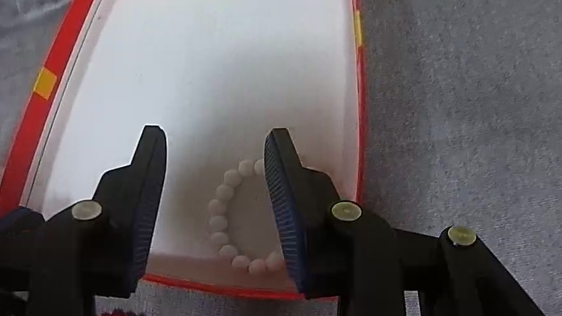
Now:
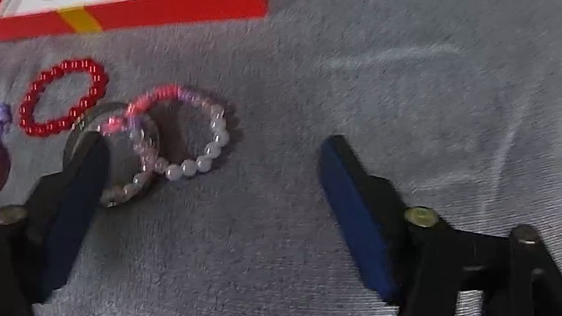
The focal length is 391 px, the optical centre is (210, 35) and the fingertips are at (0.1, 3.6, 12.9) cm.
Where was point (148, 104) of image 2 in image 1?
out of view
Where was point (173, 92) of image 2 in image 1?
out of view
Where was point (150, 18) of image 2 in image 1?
[209, 288]
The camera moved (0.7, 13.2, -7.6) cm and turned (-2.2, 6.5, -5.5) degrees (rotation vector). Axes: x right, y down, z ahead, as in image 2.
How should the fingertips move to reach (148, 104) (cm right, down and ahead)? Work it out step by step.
Match in image 1: out of view, so can't triangulate
Depth by eye ≈ 20.6 cm
Right of the camera = (x − centre x) × depth ÷ focal length = (148 − 210) × 20.6 ÷ 391 = -3.3 cm
Down from the camera = (y − centre y) × depth ÷ focal length = (104 − 35) × 20.6 ÷ 391 = 3.6 cm
From the fingertips = (right, down, depth) − fingertips = (-3.3, 3.6, 20.6) − (0.1, 3.6, 12.9) = (-3.4, 0.0, 7.7) cm
Is that point where the fingertips would close? no
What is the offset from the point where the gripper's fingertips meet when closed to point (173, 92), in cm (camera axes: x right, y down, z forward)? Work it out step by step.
Match in image 1: out of view, so can't triangulate
Depth by eye ≈ 21.0 cm
Right of the camera = (x − centre x) × depth ÷ focal length = (173 − 210) × 21.0 ÷ 391 = -2.0 cm
Down from the camera = (y − centre y) × depth ÷ focal length = (92 − 35) × 21.0 ÷ 391 = 3.1 cm
From the fingertips = (right, down, depth) − fingertips = (-2.0, 3.1, 21.0) − (0.1, 3.6, 12.9) = (-2.1, -0.5, 8.1) cm
Is that point where the fingertips would close? no
